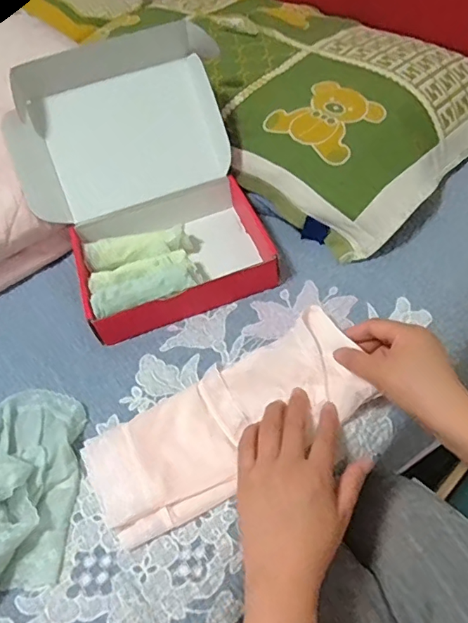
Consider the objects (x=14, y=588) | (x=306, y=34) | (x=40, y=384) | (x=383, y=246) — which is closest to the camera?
(x=14, y=588)

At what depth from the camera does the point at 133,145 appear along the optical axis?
578mm

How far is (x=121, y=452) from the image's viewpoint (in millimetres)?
424

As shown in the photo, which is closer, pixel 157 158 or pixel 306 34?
pixel 157 158

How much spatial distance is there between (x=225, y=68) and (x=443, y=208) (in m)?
0.324

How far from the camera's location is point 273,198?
22.69 inches

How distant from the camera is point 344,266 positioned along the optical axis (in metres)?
0.548

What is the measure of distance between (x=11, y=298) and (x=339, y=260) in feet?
1.225

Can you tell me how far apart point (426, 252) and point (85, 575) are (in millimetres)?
451

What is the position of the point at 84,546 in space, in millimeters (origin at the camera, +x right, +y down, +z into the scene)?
(-118, 185, 390)

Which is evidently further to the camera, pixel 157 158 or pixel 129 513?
pixel 157 158

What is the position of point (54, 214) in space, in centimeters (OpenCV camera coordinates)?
(-20.3, -10.9, 55.3)

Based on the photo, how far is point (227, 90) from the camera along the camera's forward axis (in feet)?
1.985

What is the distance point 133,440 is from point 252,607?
0.535 ft

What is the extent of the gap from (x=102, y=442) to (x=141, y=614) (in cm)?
13.5

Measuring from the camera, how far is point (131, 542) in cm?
38.3

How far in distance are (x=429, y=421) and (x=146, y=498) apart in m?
0.232

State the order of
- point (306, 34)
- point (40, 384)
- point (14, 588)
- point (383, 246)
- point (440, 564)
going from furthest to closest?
point (306, 34) → point (383, 246) → point (40, 384) → point (440, 564) → point (14, 588)

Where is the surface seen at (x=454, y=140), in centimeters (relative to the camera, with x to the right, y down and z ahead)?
(27.1, -21.0, 61.0)

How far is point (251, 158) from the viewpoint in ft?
1.864

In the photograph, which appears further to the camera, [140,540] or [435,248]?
[435,248]

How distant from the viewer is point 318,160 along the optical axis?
1.763 feet

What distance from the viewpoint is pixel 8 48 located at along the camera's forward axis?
0.638 m
